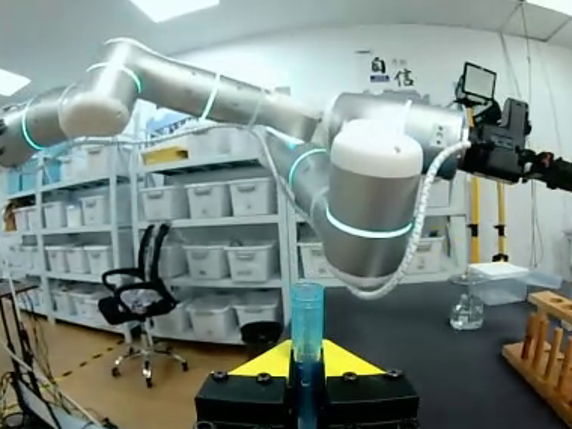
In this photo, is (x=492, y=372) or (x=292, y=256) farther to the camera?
(x=292, y=256)

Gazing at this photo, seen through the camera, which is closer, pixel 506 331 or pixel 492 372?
pixel 492 372

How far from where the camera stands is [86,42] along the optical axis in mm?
2287

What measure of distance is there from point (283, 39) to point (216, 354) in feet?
8.683

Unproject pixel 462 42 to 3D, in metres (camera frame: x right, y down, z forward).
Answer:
(1.558, -1.582, 2.244)

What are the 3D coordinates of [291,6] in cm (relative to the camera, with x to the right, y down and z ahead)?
(1.3, -170.9, 221.4)

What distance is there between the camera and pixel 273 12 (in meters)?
2.295

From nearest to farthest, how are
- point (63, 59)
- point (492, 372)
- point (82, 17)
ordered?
point (492, 372) → point (82, 17) → point (63, 59)

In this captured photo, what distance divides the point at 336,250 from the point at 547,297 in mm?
281

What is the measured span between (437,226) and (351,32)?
1.818m

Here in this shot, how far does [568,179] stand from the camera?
0.291 meters

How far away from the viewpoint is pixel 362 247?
1.099 ft

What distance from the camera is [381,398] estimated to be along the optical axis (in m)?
0.072

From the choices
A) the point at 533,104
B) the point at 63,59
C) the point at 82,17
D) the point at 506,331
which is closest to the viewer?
the point at 506,331

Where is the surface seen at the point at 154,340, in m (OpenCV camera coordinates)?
(-1.101, 1.021, 2.312)

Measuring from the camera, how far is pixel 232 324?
2.102m

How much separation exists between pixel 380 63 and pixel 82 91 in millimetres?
2496

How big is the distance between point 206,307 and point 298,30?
2.436m

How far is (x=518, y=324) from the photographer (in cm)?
40.2

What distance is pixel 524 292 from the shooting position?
506 millimetres

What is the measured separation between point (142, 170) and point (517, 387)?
98.65 inches

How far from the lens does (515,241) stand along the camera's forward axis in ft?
6.977
